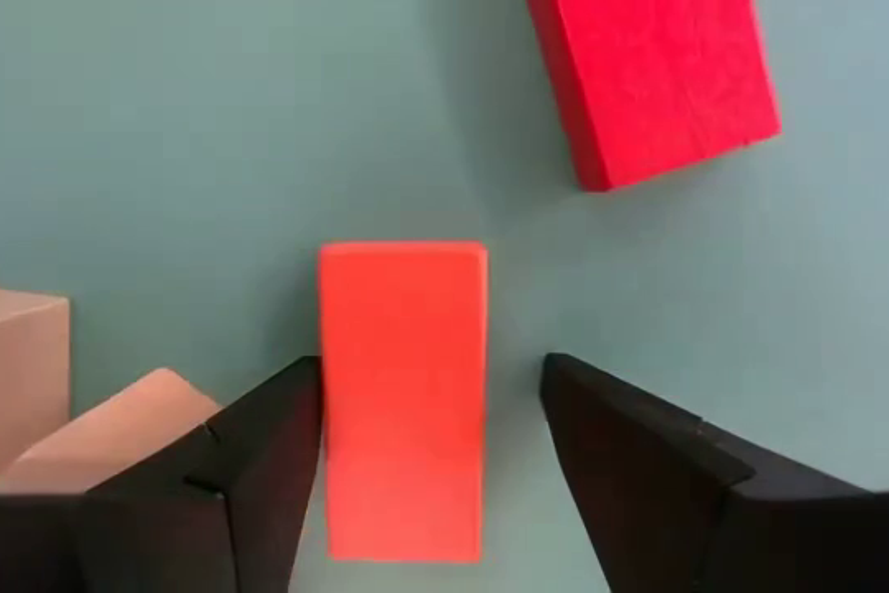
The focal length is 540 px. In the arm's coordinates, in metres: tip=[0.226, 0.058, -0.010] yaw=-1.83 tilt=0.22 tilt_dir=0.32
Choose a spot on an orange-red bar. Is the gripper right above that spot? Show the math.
Orange-red bar: pixel (404, 396)
Going straight down, the gripper lands at: (450, 383)
Gap right in the picture ≈ -0.008 m
Gap up in the picture ≈ 0.001 m
Picture right, in the arm's axes = (cos(yaw), sin(yaw)) = (cos(-1.83), sin(-1.83)) = (-0.256, -0.967)
Picture up, in the arm's axes = (-sin(yaw), cos(yaw)) = (0.967, -0.256)
Move = gap right * picture right + gap up * picture up = -0.008 * (-0.256, -0.967) + 0.001 * (0.967, -0.256) = (0.003, 0.007) m
Goal = tip + move = (0.226, 0.058) + (0.003, 0.007) = (0.229, 0.065) m
Distance to move = sqrt(0.003^2 + 0.007^2) = 0.008 m
Lined up (within 0.02 m)? 0.008 < 0.02, so yes
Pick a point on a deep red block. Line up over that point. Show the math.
Deep red block: pixel (656, 83)
Going straight down, the gripper lands at: (450, 383)
Gap right in the picture ≈ 0.033 m
Gap up in the picture ≈ 0.055 m
Picture right, in the arm's axes = (cos(yaw), sin(yaw)) = (cos(-1.83), sin(-1.83)) = (-0.256, -0.967)
Picture up, in the arm's axes = (-sin(yaw), cos(yaw)) = (0.967, -0.256)
Move = gap right * picture right + gap up * picture up = 0.033 * (-0.256, -0.967) + 0.055 * (0.967, -0.256) = (0.045, -0.046) m
Goal = tip + move = (0.226, 0.058) + (0.045, -0.046) = (0.271, 0.012) m
Distance to move = sqrt(0.045^2 + (-0.046)^2) = 0.064 m
Lined up before the move (within 0.02 m)? 0.064 >= 0.02, so no
